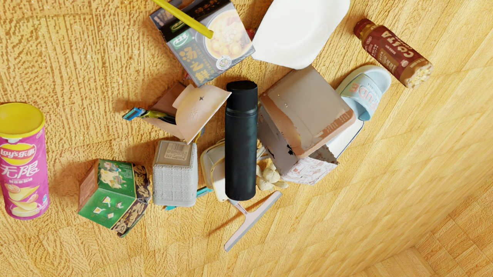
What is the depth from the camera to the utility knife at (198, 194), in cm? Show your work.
Edge pixels: (164, 210), (209, 188)
Real size across the line of sight ≈ 12.8 cm
Apparent size = √((209 - 164)² + (210 - 188)²) = 50 px
Focal length ≈ 350 px
Depth = focal length · real size / apparent size = 350 · 12.8 / 50 = 89.6 cm
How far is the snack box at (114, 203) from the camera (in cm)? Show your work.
Edge pixels: (134, 163), (100, 224)
Real size across the line of sight ≈ 13.7 cm
Apparent size = √((134 - 100)² + (224 - 163)²) = 70 px
Depth = focal length · real size / apparent size = 350 · 13.7 / 70 = 68.5 cm
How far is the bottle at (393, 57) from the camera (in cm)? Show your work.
Edge pixels: (356, 24), (426, 80)
Real size across the line of sight ≈ 17.2 cm
Apparent size = √((426 - 356)² + (80 - 24)²) = 90 px
Depth = focal length · real size / apparent size = 350 · 17.2 / 90 = 66.9 cm
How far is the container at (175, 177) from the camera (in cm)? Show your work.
Edge pixels: (175, 141), (175, 206)
Real size across the line of sight ≈ 13.3 cm
Apparent size = 206 - 141 = 65 px
Depth = focal length · real size / apparent size = 350 · 13.3 / 65 = 71.6 cm
